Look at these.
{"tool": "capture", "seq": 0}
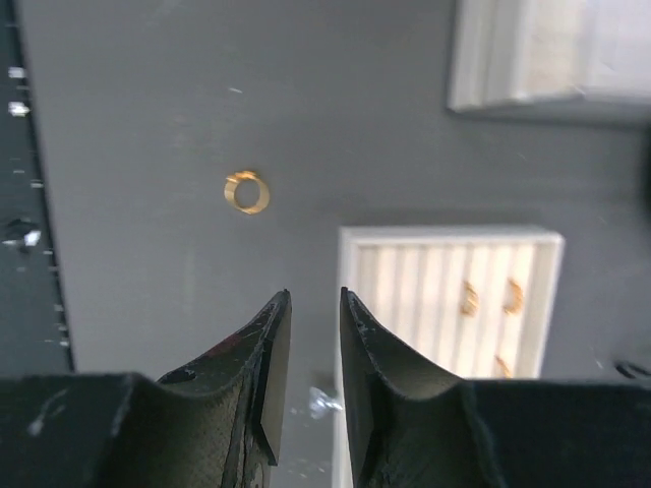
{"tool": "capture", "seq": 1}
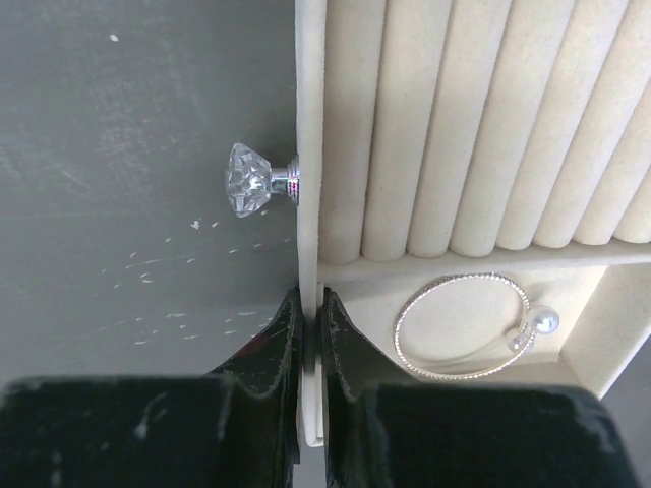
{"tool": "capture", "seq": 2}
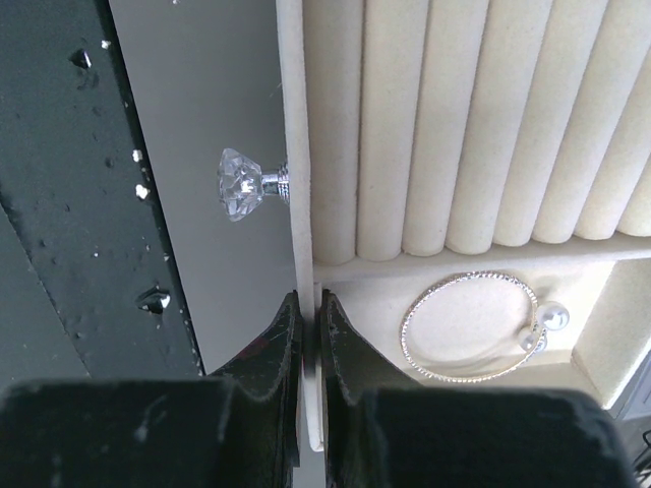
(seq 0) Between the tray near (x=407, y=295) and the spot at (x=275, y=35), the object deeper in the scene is the tray near (x=407, y=295).
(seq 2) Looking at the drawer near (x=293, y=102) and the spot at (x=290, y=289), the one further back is the spot at (x=290, y=289).
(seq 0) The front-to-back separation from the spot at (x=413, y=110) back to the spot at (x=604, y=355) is seven centimetres.
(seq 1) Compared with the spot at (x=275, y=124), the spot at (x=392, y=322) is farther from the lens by five centimetres.
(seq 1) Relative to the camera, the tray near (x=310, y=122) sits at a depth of ten centimetres.
